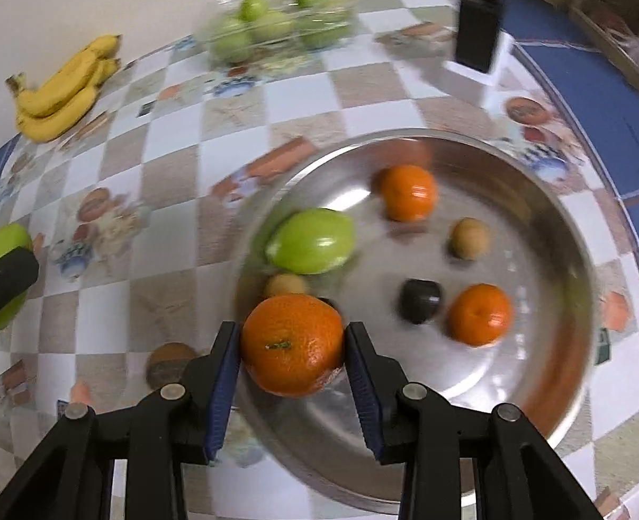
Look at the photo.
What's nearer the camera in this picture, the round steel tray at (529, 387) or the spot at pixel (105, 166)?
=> round steel tray at (529, 387)
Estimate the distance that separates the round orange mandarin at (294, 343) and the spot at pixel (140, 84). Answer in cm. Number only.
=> 42
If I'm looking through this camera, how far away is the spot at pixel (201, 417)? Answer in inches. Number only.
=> 3
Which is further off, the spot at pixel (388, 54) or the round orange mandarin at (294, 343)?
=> spot at pixel (388, 54)
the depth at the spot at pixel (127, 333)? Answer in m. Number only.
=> 0.22
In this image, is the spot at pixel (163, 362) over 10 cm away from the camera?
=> yes
